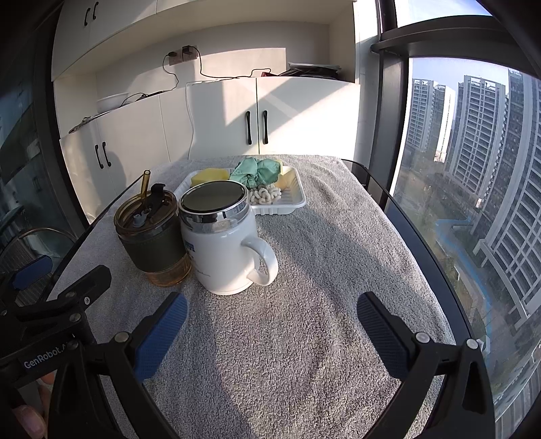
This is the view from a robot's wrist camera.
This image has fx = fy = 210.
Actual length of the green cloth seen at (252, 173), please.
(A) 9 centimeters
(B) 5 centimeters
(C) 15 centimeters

(A)

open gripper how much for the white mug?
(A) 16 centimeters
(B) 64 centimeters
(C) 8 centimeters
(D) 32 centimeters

(C)

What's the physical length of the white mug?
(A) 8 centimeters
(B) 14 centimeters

(B)

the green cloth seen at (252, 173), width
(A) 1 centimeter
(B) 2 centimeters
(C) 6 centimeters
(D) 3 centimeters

(C)

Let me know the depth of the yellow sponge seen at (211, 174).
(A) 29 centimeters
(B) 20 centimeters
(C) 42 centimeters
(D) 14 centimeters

(C)

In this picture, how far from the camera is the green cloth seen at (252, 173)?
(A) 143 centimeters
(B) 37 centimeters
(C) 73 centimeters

(B)

